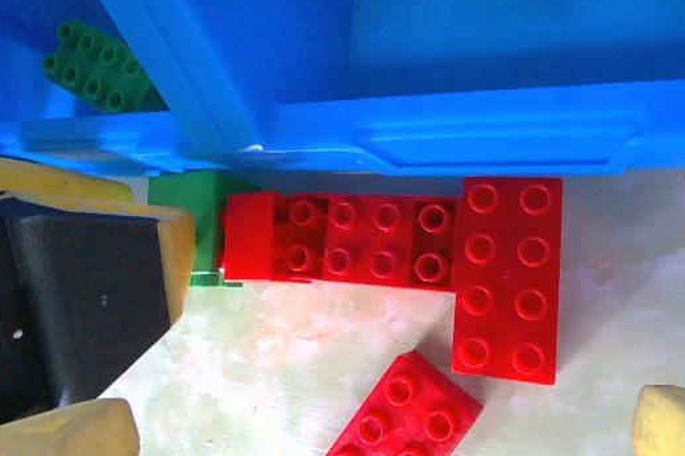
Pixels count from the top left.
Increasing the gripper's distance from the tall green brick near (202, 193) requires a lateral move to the right.
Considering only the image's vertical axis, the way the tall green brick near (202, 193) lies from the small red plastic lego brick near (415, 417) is up.
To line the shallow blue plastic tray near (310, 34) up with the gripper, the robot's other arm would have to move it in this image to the right.
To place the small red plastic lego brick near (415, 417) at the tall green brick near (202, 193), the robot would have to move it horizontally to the left in the image.
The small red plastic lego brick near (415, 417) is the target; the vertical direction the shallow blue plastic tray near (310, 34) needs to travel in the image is down.
